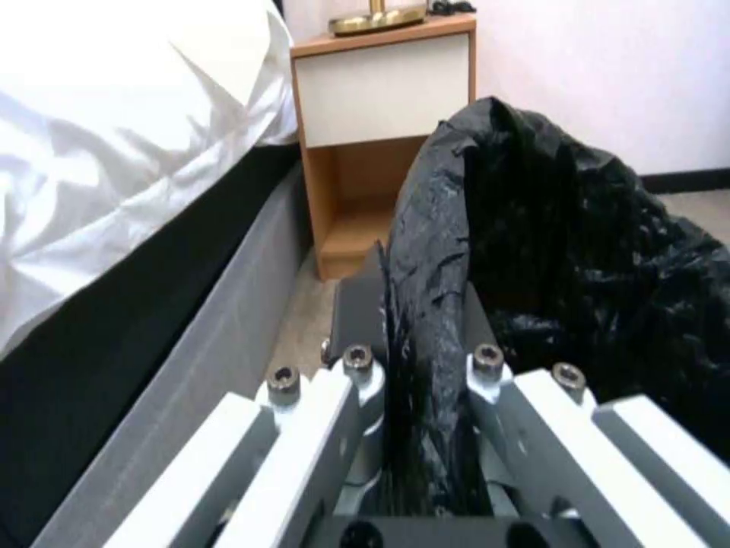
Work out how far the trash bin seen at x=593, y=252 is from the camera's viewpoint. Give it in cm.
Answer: about 20.8 cm
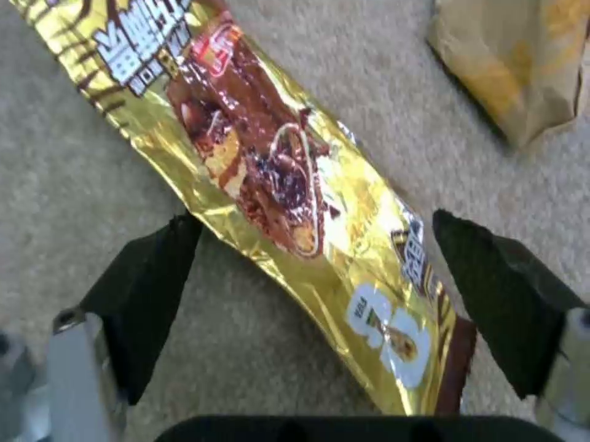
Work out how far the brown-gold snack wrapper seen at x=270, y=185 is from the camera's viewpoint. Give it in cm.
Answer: about 12.1 cm
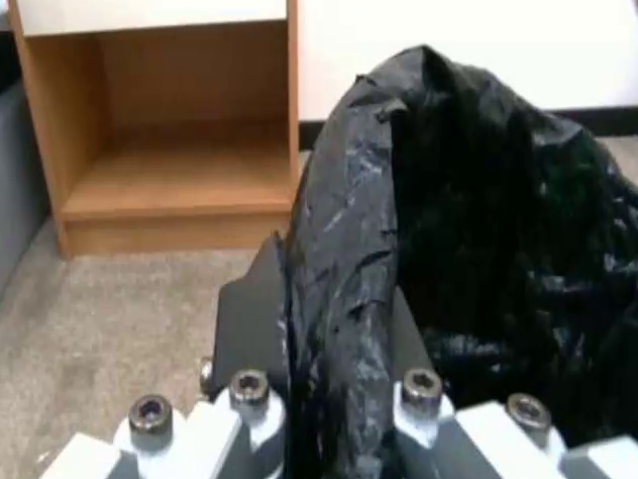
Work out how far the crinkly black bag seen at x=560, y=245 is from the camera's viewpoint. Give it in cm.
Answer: about 22.1 cm
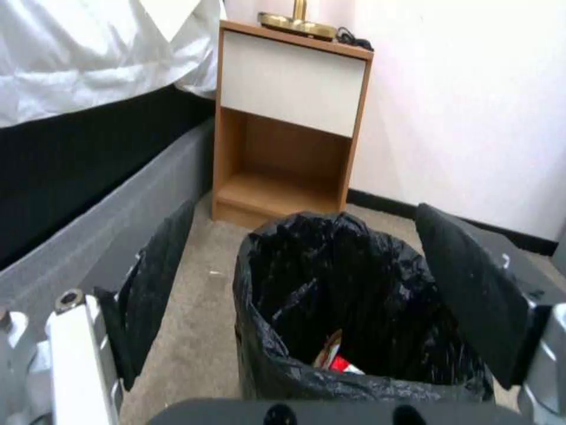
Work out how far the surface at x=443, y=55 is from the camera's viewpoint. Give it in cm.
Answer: about 95.4 cm
